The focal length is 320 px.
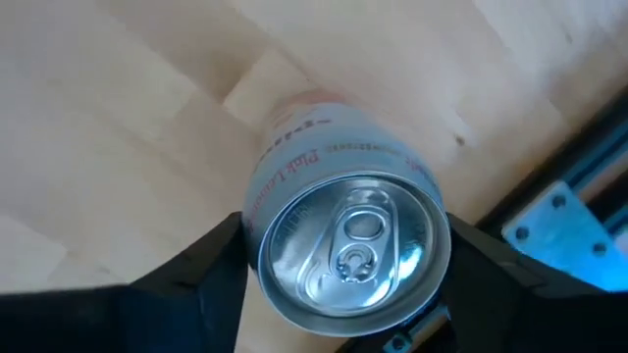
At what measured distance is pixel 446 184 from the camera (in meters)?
0.217

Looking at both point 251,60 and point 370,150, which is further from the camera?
point 251,60

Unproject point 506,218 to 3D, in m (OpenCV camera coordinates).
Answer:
(0.131, 0.028, 0.212)

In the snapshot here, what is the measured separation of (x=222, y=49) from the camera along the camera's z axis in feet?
0.583

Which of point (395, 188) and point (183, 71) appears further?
point (183, 71)

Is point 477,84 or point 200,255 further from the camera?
point 477,84

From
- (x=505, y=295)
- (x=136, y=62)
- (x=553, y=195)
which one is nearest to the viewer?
(x=505, y=295)

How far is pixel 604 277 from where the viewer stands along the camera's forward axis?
213 mm

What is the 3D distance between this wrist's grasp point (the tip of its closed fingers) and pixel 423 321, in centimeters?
17.0

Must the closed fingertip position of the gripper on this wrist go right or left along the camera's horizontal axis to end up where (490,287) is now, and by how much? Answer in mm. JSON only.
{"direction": "right", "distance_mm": 31}

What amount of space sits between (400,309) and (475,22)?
0.171 meters

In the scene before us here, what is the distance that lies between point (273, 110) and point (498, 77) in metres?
0.141

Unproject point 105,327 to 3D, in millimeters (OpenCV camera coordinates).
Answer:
(-23, 17, 36)

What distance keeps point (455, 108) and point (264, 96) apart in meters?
0.119

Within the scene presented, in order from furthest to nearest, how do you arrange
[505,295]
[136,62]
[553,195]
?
[553,195] > [136,62] > [505,295]

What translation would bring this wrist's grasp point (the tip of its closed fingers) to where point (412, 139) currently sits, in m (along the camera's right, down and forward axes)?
(0.054, -0.042, 0.095)

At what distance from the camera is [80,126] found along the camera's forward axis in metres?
0.186

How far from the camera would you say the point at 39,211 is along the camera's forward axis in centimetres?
20.1

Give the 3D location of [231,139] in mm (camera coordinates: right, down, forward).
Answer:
(-50, -23, 195)

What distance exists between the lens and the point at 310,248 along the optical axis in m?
0.085

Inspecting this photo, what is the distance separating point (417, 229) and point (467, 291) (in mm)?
20

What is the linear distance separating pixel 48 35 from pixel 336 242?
194mm

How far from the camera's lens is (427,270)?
9.2cm

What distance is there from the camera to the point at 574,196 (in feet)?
0.649

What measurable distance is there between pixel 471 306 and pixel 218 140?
16.1 cm

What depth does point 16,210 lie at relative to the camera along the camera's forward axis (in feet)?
0.657

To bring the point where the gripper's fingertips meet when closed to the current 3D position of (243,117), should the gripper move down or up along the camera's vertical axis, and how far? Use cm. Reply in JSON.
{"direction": "up", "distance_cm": 5.4}
